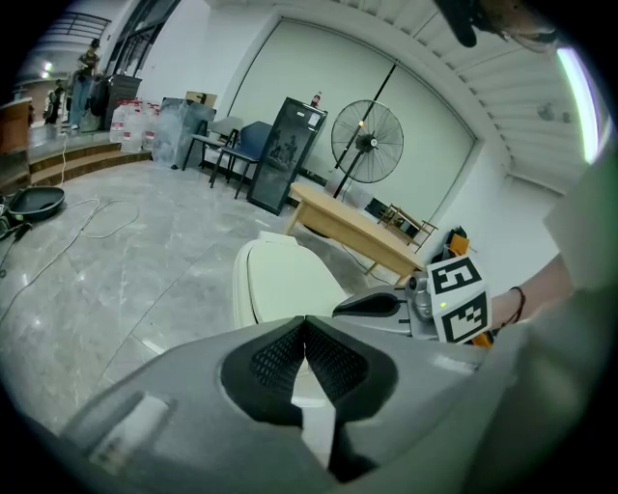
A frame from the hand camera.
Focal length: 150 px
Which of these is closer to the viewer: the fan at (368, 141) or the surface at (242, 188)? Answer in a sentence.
The fan at (368, 141) is nearer the lens.
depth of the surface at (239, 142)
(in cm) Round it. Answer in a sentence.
I'd estimate 140 centimeters.
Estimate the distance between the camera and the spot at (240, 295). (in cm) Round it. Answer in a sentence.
Its depth is about 20 centimeters.
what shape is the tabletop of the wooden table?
long rectangle
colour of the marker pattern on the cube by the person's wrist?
black and white
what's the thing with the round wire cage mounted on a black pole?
It's a large pedestal fan.
